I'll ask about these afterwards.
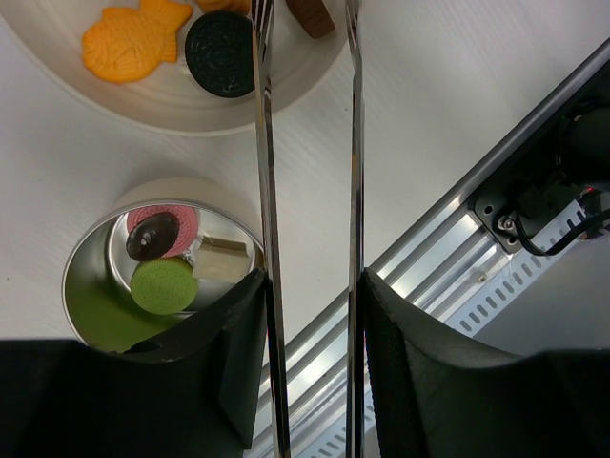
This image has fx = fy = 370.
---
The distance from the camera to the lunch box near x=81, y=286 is 21cm.
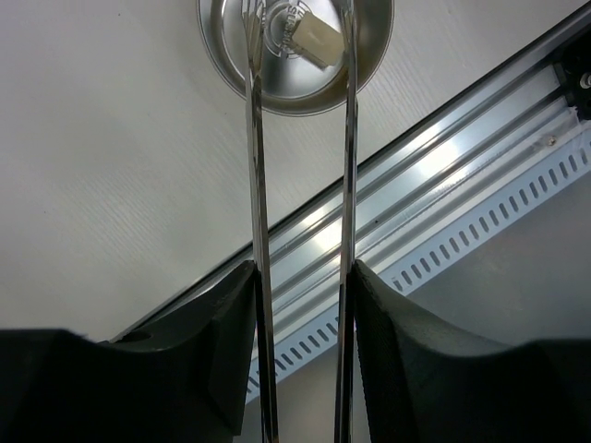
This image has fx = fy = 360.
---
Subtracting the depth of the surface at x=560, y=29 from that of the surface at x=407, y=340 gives -22cm.
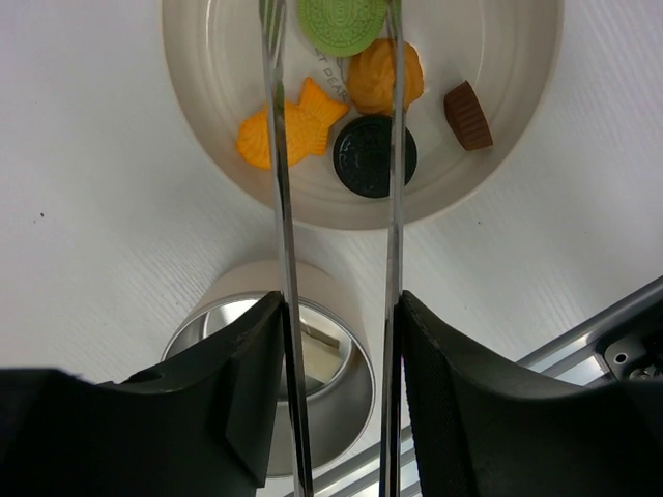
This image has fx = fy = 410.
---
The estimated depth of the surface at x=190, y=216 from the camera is 25cm.
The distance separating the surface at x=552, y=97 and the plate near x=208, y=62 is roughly 20cm.
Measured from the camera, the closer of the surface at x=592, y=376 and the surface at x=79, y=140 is the surface at x=79, y=140.
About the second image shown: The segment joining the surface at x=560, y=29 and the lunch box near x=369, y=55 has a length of 18cm.
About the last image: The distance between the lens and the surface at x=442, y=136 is 23cm.
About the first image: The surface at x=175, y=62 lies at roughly 22cm from the camera.
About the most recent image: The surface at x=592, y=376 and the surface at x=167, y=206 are 32cm apart.
